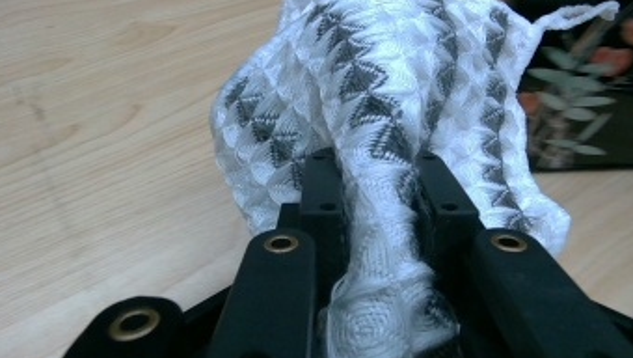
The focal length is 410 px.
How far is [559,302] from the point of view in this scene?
5.7 centimetres

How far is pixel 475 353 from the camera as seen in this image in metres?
0.07

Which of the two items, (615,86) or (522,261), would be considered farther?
(615,86)

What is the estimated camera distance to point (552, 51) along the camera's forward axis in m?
0.17

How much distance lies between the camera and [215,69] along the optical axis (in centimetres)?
26.1

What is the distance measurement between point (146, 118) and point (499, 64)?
18.5 cm

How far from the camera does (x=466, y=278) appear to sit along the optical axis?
0.255 feet

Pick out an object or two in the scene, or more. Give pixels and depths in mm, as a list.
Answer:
- paddle (628,81): 178 mm
- cloth (380,120): 95 mm

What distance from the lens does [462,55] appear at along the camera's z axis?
121 mm

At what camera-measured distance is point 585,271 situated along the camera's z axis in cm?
19.1

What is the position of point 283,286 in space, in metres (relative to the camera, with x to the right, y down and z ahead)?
(-0.005, 0.017, 0.064)

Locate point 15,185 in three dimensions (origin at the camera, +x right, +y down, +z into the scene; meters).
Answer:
(-0.143, 0.003, 0.201)

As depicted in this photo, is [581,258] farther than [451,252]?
Yes

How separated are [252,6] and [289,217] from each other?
0.849 feet

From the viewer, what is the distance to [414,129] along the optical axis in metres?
0.10

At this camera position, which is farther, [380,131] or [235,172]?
[235,172]

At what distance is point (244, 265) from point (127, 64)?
0.23m

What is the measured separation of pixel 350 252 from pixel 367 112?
0.110ft
